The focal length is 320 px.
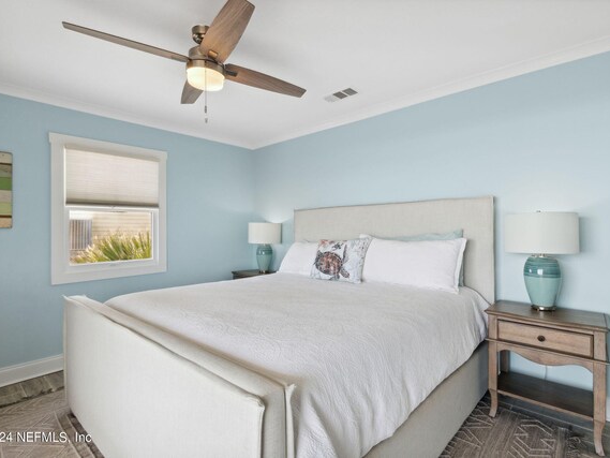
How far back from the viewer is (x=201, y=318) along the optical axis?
5.63 feet

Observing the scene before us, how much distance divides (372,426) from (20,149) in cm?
352

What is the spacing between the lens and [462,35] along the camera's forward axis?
204 cm

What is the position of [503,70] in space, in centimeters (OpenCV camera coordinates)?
(156, -124, 246)

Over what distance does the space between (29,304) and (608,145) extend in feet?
15.4

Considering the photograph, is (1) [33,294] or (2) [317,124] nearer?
(1) [33,294]

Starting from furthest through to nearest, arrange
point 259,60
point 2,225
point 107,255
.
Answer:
point 107,255, point 2,225, point 259,60

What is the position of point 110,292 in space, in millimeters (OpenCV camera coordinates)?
(-2018, 661, 3431)

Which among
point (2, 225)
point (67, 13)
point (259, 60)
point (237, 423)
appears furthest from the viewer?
point (2, 225)

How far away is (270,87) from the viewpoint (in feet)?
7.12

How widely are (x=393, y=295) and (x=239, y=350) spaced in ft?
4.04

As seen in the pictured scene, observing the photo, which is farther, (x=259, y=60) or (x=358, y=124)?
(x=358, y=124)

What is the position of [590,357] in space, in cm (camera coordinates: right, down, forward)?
(162, 73, 177)

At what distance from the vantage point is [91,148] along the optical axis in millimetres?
3252

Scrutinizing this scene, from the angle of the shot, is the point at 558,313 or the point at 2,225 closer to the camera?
the point at 558,313

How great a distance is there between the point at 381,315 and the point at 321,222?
2.12m

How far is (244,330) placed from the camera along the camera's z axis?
1.49 m

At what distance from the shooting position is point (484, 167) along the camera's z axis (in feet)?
8.53

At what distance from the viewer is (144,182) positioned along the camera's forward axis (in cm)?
365

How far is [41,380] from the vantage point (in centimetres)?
287

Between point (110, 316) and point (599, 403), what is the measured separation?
108 inches

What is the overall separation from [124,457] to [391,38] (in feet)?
8.93

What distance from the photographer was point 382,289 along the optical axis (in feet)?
7.84
